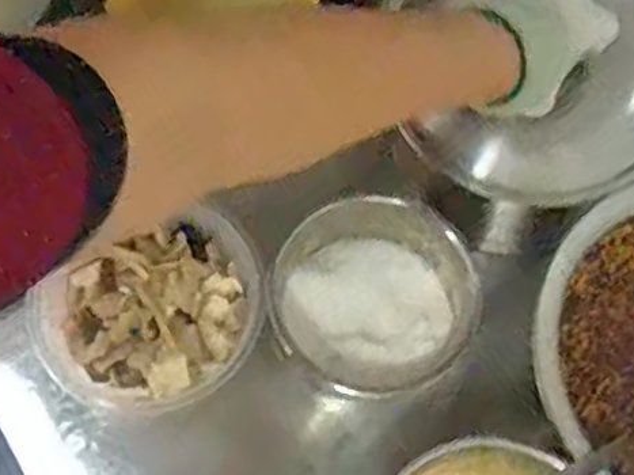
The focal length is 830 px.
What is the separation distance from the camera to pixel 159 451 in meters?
0.649

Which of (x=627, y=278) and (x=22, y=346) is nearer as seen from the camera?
(x=627, y=278)

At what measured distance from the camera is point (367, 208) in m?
0.667

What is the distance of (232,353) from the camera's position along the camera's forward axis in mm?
599

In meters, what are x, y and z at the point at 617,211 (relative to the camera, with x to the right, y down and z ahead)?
(0.212, -0.019, 0.594)

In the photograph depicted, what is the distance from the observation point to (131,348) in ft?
2.029

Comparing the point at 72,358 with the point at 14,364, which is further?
the point at 14,364

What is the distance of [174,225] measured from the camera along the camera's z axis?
2.141ft

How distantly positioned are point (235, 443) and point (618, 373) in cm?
29.0

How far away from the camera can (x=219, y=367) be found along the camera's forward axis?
0.597m

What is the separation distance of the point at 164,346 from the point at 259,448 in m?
0.112

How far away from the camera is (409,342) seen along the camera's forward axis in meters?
0.650

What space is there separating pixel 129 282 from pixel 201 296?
5.5cm

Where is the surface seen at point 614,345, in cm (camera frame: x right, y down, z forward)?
(20.9, 7.6, 59.0)

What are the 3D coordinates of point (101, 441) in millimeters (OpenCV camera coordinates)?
(-169, 160, 646)

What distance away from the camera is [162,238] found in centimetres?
64.8

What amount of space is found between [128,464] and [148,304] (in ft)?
0.428

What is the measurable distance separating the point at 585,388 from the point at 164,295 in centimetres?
30.9

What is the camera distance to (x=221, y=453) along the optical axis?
649 millimetres

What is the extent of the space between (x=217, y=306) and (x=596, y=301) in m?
0.278
